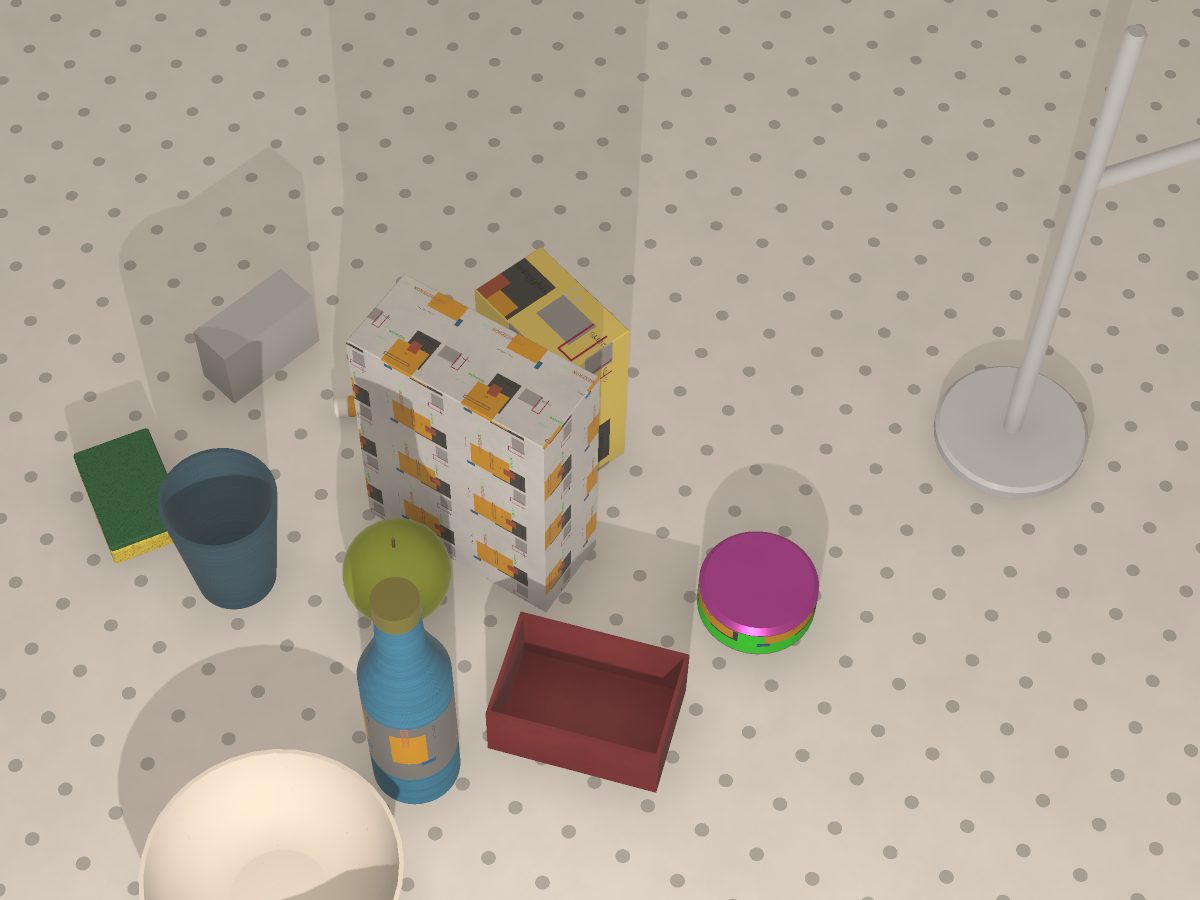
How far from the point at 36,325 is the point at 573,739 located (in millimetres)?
563

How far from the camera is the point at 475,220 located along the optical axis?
1.74 meters

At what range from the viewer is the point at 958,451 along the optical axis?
5.273 ft

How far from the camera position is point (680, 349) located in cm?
167.2

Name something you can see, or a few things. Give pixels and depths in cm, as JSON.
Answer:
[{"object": "cup", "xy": [221, 515], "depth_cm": 154.1}, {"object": "box", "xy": [478, 439], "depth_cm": 140.4}]

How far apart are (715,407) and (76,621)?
1.629 ft

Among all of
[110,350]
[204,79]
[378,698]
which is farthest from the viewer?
[204,79]

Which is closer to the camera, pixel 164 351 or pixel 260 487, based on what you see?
pixel 260 487

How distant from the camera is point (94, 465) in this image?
1.58 metres

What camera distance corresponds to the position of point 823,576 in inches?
61.55

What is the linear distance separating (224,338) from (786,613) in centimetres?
46.3

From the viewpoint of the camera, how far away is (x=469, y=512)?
1492mm

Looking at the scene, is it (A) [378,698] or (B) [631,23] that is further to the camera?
(B) [631,23]

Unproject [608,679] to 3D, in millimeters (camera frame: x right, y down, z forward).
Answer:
(6, 161, 1512)

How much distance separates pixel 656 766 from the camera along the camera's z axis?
143.4cm

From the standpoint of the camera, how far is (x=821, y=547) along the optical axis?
1577 mm

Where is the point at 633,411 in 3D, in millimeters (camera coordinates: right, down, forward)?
(25, -29, 1640)

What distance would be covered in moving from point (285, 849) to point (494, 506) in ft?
0.88
